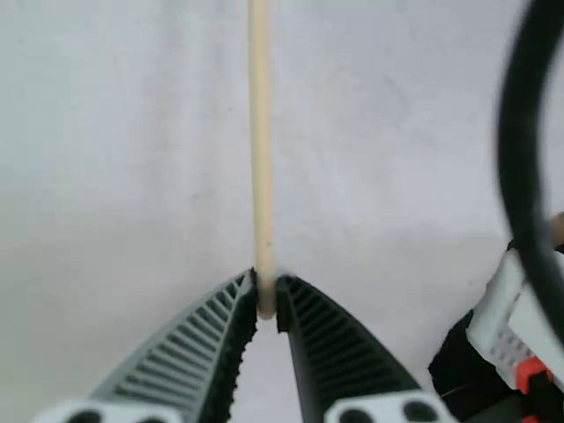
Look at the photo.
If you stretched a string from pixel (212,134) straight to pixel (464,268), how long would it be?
5.5 in
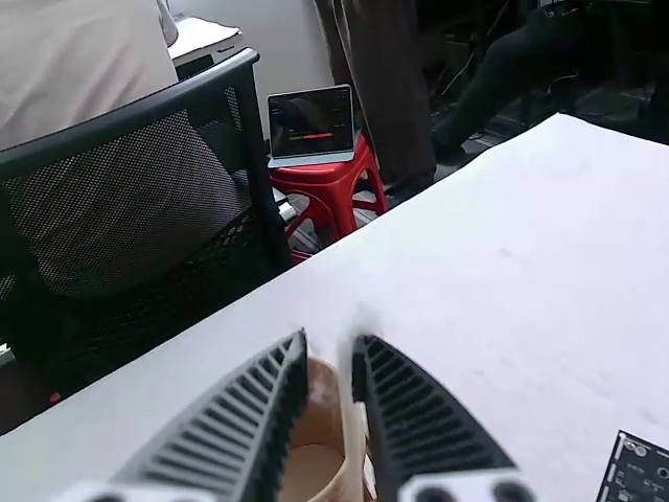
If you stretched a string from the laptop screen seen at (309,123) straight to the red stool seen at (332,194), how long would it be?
9.6 in
